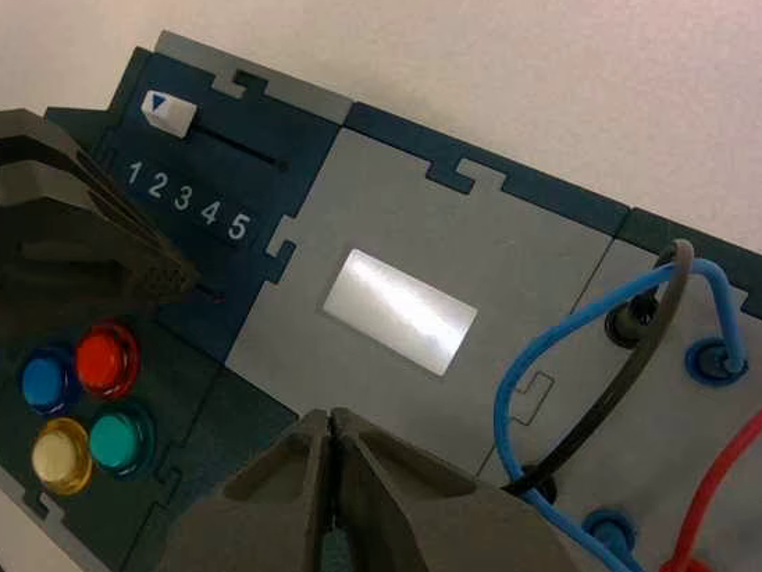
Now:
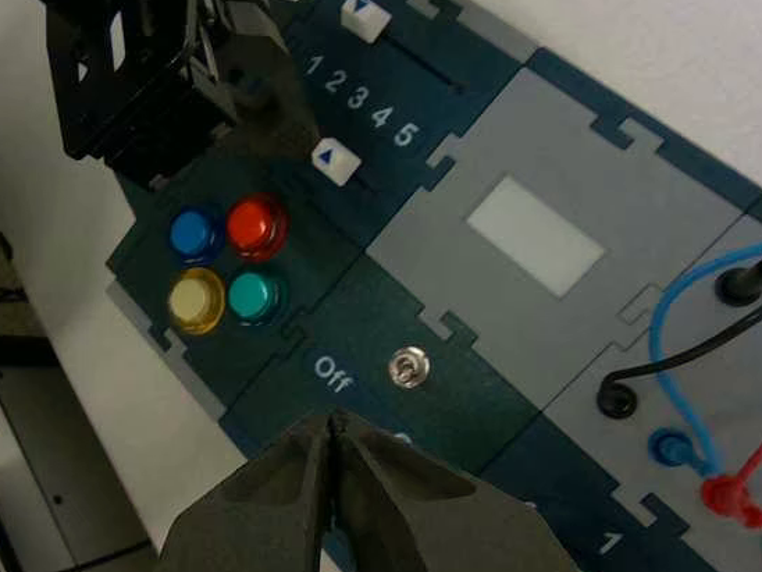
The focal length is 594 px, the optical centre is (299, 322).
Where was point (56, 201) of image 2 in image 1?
out of view
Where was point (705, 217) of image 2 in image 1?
[572, 251]
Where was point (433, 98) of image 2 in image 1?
[257, 181]
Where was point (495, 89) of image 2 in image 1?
[319, 158]
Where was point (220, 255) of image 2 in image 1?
[76, 400]
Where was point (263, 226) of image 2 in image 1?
[113, 358]
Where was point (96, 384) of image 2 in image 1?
[17, 551]
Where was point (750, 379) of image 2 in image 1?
[676, 432]
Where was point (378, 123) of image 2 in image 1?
[209, 220]
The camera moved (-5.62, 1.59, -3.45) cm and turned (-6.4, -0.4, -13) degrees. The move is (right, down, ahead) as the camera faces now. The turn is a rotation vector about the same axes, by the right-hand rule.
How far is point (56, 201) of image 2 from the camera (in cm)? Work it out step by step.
Same point in image 1: out of view, so can't triangulate
Depth ≈ 45.2 cm
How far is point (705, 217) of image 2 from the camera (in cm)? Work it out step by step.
Same point in image 1: (572, 251)
Lens distortion: small
Without the rotation = (572, 251) rotated by (6.4, 0.4, 13) degrees = (598, 248)
Disparity in x = 598 - 705 = -107 px
Pixels from centre = 598 - 299 = 299 px
Depth = (focal length × move right - pixels from centre × move ahead) / disparity = (594 × (-5.62) - 299 × (-3.45)) / (-107) = (-3338.28 - (-1031.55)) / (-107) = -2306.73 / (-107) = 21.6 cm
